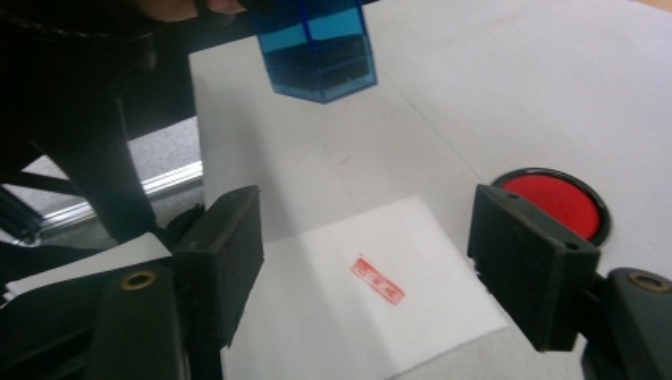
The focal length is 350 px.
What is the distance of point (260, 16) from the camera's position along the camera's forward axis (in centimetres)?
12.7

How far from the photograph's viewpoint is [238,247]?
0.260ft

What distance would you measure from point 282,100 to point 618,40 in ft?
1.111

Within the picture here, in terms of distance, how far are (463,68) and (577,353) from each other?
0.882 feet

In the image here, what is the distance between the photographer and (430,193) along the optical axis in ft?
0.808

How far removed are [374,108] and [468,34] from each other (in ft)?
0.540

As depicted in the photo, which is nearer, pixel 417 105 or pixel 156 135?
pixel 417 105

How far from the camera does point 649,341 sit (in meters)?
0.051

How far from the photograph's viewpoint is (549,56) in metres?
0.338

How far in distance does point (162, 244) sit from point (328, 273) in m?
0.163

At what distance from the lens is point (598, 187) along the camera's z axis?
9.00 inches

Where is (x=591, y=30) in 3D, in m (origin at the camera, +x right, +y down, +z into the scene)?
(0.267, -0.165, 0.356)

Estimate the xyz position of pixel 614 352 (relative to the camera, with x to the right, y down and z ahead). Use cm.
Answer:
(4.8, 2.8, 5.8)

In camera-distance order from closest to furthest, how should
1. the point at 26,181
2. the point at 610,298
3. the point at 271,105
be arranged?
the point at 610,298
the point at 271,105
the point at 26,181

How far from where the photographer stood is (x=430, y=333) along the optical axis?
0.183 metres

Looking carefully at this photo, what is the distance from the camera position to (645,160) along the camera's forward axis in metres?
0.237

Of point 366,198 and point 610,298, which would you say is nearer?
point 610,298
